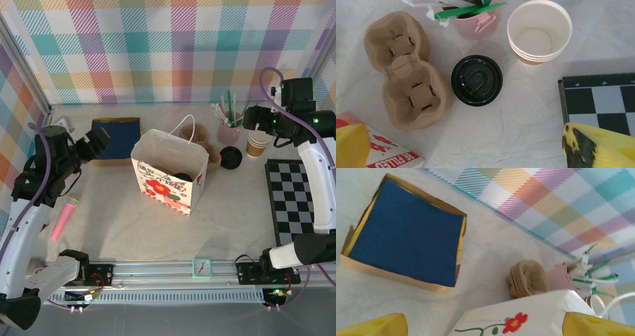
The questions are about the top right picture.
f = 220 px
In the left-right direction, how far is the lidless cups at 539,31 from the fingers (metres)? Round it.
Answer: Right 0.14 metres
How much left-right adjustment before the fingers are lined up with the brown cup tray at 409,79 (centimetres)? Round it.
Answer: Left 10 centimetres
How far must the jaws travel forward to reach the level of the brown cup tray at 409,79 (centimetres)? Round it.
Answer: 26 centimetres
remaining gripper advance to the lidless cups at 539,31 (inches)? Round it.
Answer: 12 inches
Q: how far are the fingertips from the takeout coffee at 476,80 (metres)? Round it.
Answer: 0.31 metres
